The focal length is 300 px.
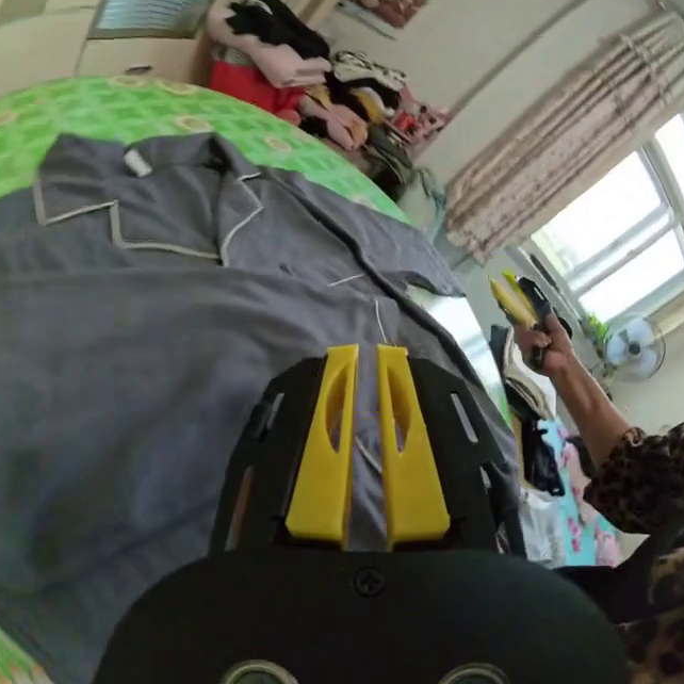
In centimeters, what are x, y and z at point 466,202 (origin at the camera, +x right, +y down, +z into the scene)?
(74.8, -85.6, 162.9)

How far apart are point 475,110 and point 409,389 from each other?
6.628 feet

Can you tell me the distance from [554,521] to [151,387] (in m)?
1.422

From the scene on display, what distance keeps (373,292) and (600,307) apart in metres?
2.764

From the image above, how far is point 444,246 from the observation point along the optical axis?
75.49 inches

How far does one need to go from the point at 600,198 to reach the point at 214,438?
2.659m

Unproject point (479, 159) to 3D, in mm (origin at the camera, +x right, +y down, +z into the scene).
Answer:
(815, -1110, 1501)

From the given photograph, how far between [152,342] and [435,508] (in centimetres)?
22.5

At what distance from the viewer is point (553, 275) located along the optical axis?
1.968m

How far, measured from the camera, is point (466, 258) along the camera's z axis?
1.946 meters

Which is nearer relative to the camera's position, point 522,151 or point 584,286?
point 522,151

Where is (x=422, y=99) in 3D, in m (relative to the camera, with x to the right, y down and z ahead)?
(0.478, -1.513, 1.473)

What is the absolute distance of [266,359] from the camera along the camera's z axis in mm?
257

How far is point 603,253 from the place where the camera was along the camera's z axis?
1.796m

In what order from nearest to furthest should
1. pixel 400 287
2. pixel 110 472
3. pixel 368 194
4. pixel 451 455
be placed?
pixel 451 455 < pixel 110 472 < pixel 400 287 < pixel 368 194

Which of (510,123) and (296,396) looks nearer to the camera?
(296,396)

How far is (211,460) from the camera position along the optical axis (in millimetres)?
191

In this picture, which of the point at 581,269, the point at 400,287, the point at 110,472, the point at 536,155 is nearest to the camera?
the point at 110,472

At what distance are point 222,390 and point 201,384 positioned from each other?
0.054ft

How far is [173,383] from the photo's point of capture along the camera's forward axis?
0.202 m

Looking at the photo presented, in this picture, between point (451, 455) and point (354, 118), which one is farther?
point (354, 118)

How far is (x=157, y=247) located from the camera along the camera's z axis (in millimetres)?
249

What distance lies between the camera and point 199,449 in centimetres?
19.0
